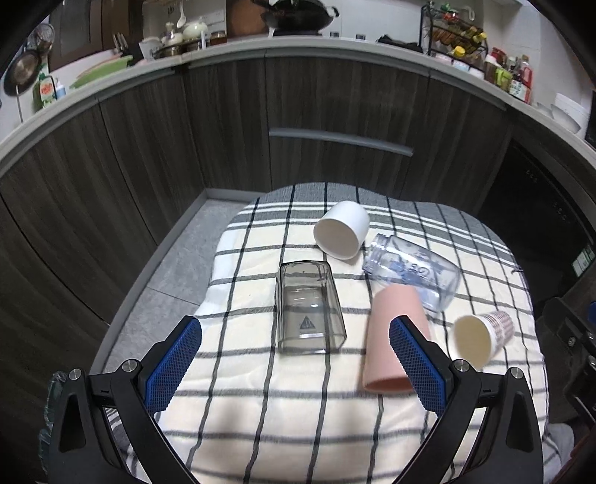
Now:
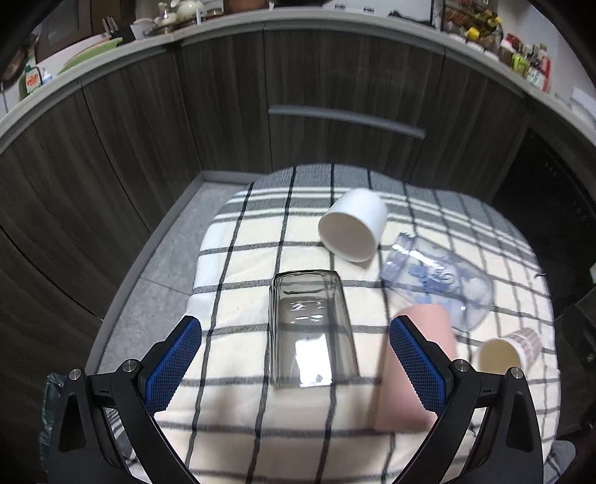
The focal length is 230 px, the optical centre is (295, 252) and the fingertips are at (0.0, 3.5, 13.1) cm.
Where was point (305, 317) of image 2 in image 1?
[304, 300]
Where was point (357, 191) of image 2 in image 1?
[345, 203]
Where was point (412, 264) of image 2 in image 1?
[392, 261]
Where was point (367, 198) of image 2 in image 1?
[352, 209]
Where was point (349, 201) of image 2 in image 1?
[338, 211]
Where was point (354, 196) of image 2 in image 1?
[341, 206]
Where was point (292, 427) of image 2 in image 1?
[295, 389]
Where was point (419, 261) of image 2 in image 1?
[398, 258]
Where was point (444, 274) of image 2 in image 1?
[419, 268]
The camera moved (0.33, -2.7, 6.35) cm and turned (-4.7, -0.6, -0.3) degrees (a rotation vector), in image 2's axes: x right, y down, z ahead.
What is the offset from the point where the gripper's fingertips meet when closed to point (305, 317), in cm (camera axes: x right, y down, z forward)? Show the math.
Match in image 1: (304, 300)
Lens distortion: small
Without the rotation = (304, 300) rotated by (4.7, 0.6, 0.3) degrees = (306, 281)
Parallax in y = 281 - 317 = -36 px
Pixels from centre = 281 - 252 = 29 px
Depth = (focal length * move down - pixels from centre * move ahead) / parallax = (230 * (-2.7) - 29 * 6.35) / (-36) = (-621 - 184.15) / (-36) = -805.15 / (-36) = 22.4 cm
Right of the camera ≈ 1.0 cm
Down from the camera ≈ 6.5 cm
Offset = (right, down, depth) - fingertips = (1.0, 6.5, 22.4) - (0.0, 3.5, 13.1) = (1.0, 3.0, 9.3) cm
If I closed now, would that point be between the fingertips? no
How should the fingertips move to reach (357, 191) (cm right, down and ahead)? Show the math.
Match in image 1: (345, 203)
Lens distortion: small
Without the rotation = (345, 203) rotated by (4.7, 0.6, 0.3) degrees = (349, 183)
Parallax in x = 349 - 357 = -8 px, too small to triangulate
Estimated depth ≈ 24.3 cm
Right of the camera ≈ 7.0 cm
Down from the camera ≈ -6.8 cm
Offset = (right, down, depth) - fingertips = (7.0, -6.8, 24.3) - (0.0, 3.5, 13.1) = (7.0, -10.3, 11.2) cm
If I closed now, would that point be between the fingertips? no
